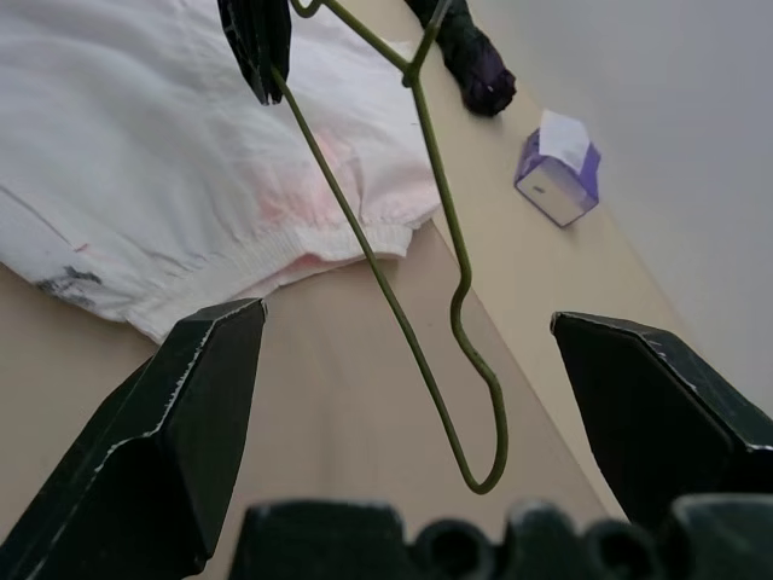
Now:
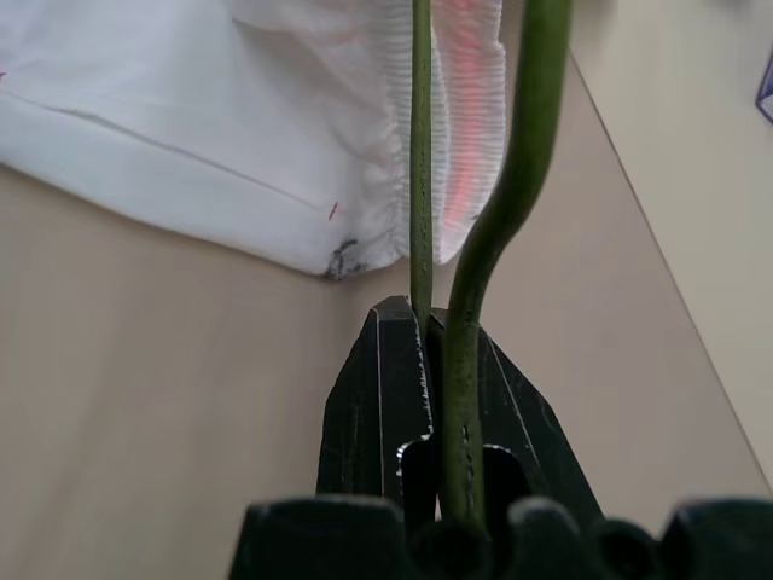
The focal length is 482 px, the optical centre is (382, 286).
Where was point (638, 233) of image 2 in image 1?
[451, 258]
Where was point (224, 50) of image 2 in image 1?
[159, 132]
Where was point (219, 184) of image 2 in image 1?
[160, 208]
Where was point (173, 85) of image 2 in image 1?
[125, 150]
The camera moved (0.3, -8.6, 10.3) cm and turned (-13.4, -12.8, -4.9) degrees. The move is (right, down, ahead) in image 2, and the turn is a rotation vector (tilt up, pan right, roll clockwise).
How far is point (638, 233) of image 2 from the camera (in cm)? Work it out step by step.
In image 1: (451, 258)
Lens distortion: small
Without the rotation = (451, 258) rotated by (13.4, 12.8, 4.9) degrees = (580, 147)
Shift in y = 147 - 233 = -86 px
Pixels from centre = 147 - 286 = -139 px
Depth = (focal length · move down - pixels from centre · move ahead) / shift = (482 · (-8.6) - (-139) · 10.3) / (-86) = (-4145.2 - (-1431.7)) / (-86) = -2713.5 / (-86) = 31.6 cm
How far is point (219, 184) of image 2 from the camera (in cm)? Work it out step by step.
In image 1: (160, 208)
Lens distortion: small
Without the rotation = (160, 208) rotated by (13.4, 12.8, 4.9) degrees = (282, 81)
Shift in y = 81 - 184 = -103 px
Pixels from centre = 81 - 286 = -205 px
Depth = (focal length · move down - pixels from centre · move ahead) / shift = (482 · (-8.6) - (-205) · 10.3) / (-103) = (-4145.2 - (-2111.5)) / (-103) = -2033.7 / (-103) = 19.7 cm
